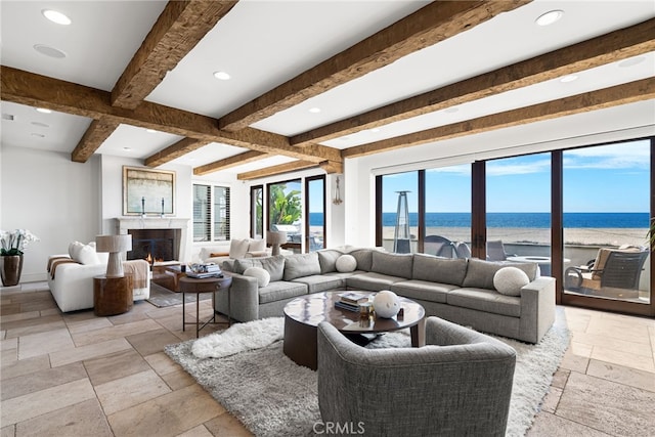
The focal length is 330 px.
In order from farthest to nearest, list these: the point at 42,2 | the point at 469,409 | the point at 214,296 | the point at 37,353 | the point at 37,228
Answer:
the point at 37,228 → the point at 214,296 → the point at 37,353 → the point at 42,2 → the point at 469,409

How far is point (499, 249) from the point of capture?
5.30 metres

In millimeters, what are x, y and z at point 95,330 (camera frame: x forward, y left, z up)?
(3684, 2612, -1257)

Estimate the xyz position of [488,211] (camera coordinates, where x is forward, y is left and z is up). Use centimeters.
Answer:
(533, -263, 12)

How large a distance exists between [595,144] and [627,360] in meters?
2.84

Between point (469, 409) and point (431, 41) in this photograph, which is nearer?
point (469, 409)

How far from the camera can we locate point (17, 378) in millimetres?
2574

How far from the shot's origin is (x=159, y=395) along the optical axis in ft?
7.58

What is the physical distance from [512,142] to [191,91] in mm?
4498

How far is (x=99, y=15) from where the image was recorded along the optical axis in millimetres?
2281

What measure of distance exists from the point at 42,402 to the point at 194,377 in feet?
3.18

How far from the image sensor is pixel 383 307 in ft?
8.88

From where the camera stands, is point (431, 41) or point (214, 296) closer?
point (431, 41)

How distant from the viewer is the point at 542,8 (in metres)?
2.19

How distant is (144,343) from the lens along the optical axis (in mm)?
3270

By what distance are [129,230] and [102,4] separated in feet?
20.1

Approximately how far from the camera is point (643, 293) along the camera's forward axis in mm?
4125

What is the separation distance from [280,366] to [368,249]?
3.07 meters

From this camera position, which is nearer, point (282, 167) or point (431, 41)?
point (431, 41)

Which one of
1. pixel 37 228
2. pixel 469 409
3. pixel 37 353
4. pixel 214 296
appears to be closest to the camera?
pixel 469 409

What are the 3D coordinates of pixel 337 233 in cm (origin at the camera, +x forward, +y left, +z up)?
(685, -20, -32)

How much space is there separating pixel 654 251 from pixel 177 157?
738 centimetres

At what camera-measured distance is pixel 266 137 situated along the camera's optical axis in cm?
522
